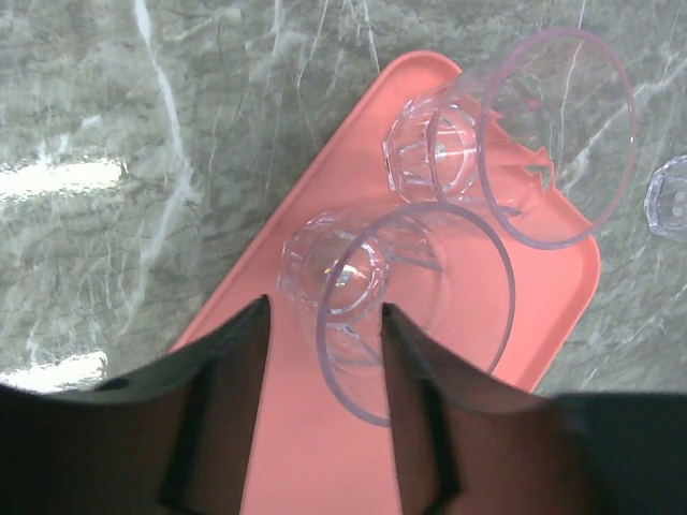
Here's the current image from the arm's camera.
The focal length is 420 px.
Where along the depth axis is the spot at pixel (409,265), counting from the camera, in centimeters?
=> The spot at pixel (409,265) sits about 24.5 cm away.
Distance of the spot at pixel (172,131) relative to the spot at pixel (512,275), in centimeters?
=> Around 22.3 cm.
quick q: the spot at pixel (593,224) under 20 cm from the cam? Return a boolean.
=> False
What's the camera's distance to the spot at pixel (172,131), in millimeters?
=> The depth is 190 mm.
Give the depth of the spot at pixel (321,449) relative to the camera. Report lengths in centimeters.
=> Depth: 24.8 cm.
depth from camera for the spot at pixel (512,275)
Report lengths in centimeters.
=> Depth: 28.1 cm.
